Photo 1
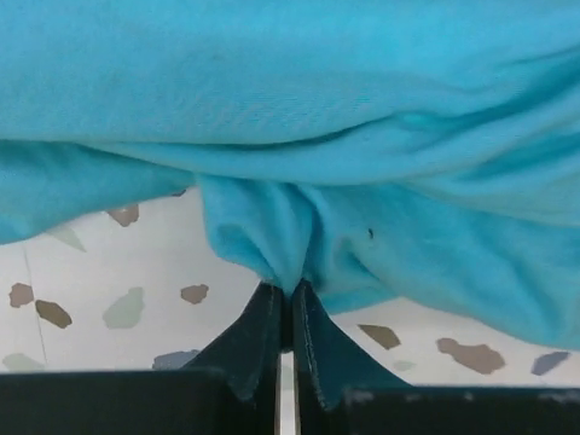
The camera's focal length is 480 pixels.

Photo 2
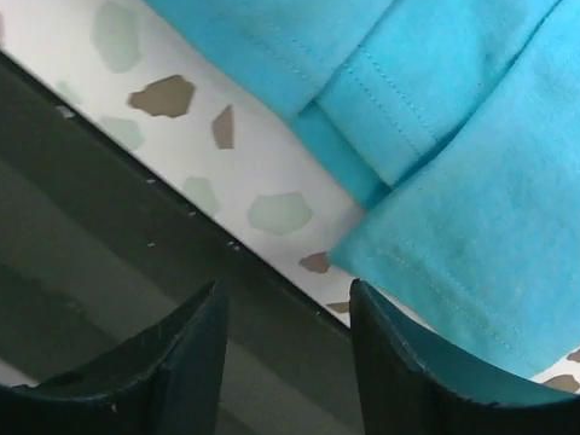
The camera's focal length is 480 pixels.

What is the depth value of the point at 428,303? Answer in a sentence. In camera coordinates, the point at 428,303 has a depth of 15.7 centimetres.
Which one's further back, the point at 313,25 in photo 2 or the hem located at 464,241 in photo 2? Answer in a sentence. Of the point at 313,25 in photo 2 and the hem located at 464,241 in photo 2, the more remote from the camera is the hem located at 464,241 in photo 2.
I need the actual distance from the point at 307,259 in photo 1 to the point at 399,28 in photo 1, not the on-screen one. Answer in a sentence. The distance of the point at 307,259 in photo 1 from the point at 399,28 in photo 1 is about 7.4 centimetres.
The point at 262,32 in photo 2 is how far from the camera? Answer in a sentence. The point at 262,32 in photo 2 is at a depth of 12.7 centimetres.
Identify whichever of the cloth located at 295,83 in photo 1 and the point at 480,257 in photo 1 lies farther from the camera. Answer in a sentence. From the camera's viewpoint, the farther of the cloth located at 295,83 in photo 1 and the point at 480,257 in photo 1 is the point at 480,257 in photo 1.
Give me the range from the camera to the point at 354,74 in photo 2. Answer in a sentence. The camera is separated from the point at 354,74 in photo 2 by 13.1 centimetres.
